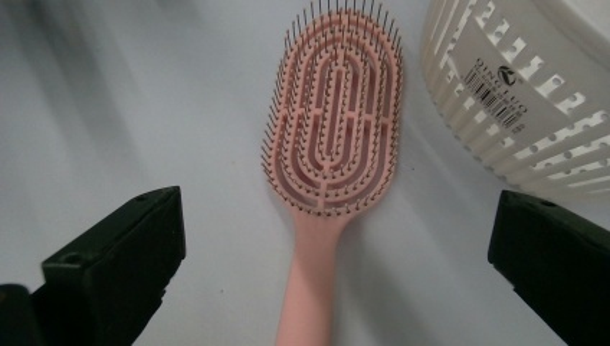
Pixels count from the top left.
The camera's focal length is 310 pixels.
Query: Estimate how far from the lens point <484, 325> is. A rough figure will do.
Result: About 15 cm.
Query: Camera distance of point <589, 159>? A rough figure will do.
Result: About 11 cm.
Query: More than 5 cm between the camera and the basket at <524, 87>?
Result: Yes.
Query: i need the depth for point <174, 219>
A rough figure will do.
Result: About 8 cm.
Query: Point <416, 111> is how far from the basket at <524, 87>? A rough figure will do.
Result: About 8 cm.
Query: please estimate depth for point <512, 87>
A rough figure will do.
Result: About 11 cm.
